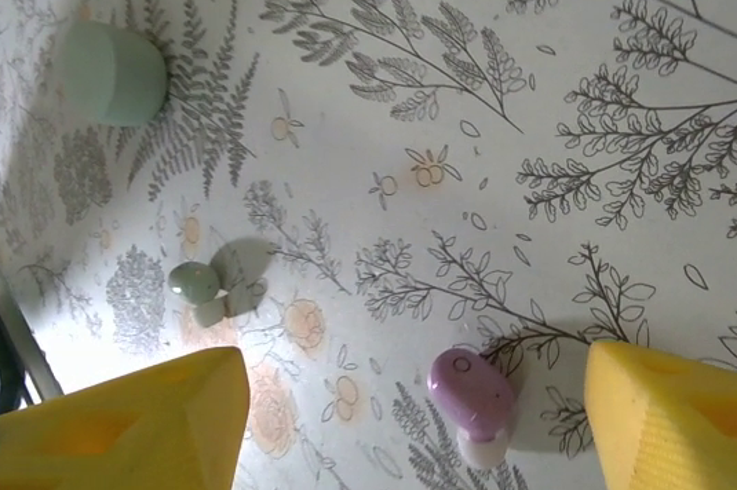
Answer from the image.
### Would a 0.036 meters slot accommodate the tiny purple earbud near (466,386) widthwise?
Yes

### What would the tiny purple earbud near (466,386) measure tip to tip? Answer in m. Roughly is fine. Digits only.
0.03

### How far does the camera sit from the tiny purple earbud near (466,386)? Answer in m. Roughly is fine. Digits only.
0.12

